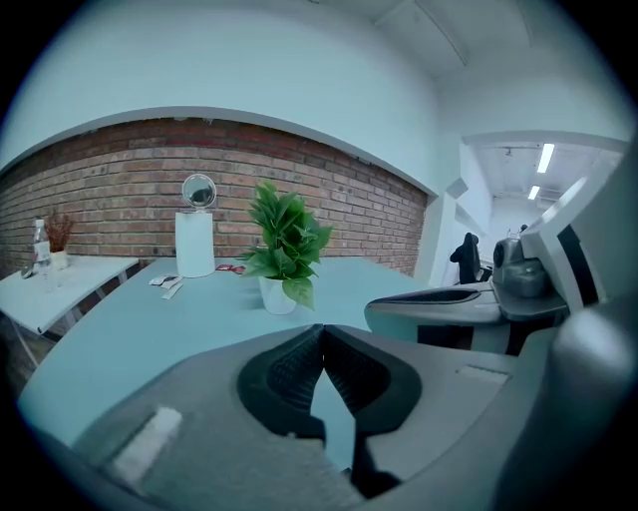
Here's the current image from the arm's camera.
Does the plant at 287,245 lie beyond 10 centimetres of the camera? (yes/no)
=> yes
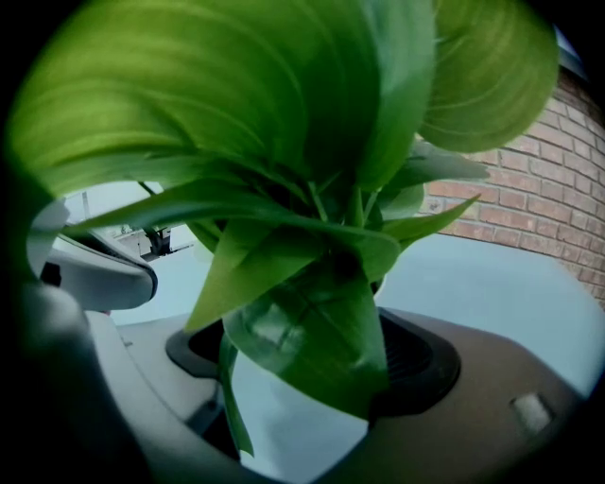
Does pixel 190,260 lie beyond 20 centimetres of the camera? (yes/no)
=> yes
